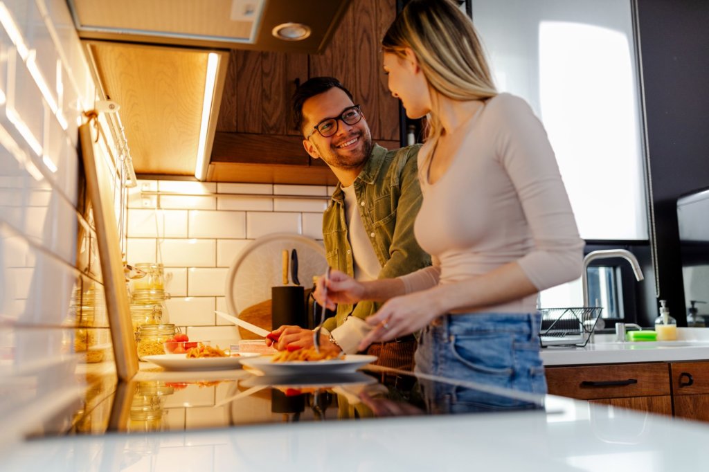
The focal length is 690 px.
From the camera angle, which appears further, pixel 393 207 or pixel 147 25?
pixel 393 207

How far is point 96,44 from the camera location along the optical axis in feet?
3.78

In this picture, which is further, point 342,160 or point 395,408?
point 342,160

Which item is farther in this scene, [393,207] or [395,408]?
[393,207]

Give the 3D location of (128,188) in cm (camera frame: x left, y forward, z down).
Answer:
(73, 222, -15)

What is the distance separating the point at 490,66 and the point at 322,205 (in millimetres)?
1443

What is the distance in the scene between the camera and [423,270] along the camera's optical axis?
1271mm

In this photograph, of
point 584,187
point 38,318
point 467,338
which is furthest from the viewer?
point 584,187

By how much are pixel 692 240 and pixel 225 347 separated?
1.85 m

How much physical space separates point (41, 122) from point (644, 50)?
2.78 metres

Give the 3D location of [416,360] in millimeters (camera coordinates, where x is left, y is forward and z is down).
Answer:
(-105, 1165, 212)

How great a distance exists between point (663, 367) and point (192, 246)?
1.59 metres

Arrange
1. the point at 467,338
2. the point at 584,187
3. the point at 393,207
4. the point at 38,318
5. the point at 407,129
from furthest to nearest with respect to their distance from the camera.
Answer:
the point at 584,187, the point at 407,129, the point at 393,207, the point at 467,338, the point at 38,318

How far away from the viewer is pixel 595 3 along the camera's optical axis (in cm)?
298

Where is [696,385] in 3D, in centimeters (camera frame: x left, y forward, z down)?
(-106, 212, 46)

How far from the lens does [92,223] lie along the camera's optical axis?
131 cm

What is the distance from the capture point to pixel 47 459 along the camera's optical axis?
1.32 feet

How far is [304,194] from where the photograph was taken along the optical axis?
2.53m

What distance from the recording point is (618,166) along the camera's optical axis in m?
2.90

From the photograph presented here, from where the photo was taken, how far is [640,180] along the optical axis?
9.52 feet

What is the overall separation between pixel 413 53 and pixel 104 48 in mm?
526

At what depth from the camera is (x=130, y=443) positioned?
0.45 meters

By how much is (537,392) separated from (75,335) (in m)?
0.72
